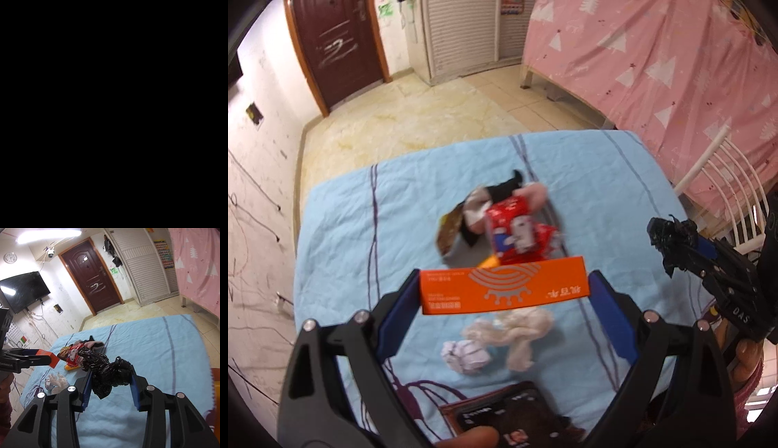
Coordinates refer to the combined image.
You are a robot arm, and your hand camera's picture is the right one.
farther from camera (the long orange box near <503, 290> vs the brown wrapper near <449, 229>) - the brown wrapper
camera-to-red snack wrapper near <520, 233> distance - 17 cm
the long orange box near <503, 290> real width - 2 cm
